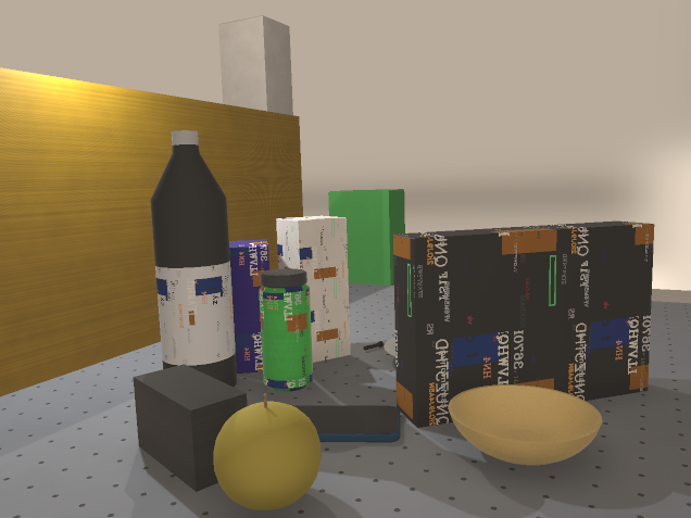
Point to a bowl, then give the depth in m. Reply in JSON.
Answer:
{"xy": [525, 422], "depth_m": 0.558}

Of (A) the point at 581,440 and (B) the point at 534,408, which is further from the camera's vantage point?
(B) the point at 534,408

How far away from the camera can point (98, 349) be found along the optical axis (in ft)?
3.04

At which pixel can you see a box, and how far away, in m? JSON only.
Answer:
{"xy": [325, 277], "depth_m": 0.787}

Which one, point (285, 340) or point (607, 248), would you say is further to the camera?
point (285, 340)

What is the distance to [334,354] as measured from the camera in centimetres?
80.6

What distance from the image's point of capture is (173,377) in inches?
21.16

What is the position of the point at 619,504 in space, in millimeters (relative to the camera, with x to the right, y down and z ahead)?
(206, 184, 429)

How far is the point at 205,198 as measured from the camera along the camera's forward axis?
652mm

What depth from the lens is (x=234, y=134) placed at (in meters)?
1.21

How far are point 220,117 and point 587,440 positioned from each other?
0.94 metres

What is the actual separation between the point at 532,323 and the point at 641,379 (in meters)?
0.16

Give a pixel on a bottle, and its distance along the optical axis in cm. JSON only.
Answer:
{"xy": [193, 264], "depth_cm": 65.3}

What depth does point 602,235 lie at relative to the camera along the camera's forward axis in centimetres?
60.8

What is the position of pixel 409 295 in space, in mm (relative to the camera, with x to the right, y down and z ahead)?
(63, 37, 569)

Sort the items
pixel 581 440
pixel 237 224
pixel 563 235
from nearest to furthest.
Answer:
pixel 581 440 → pixel 563 235 → pixel 237 224

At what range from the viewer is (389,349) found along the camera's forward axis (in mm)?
786

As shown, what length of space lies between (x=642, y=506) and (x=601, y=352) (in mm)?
224

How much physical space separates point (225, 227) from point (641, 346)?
19.49 inches

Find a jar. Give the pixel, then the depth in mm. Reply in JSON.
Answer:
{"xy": [286, 329], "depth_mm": 669}

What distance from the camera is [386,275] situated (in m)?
2.08
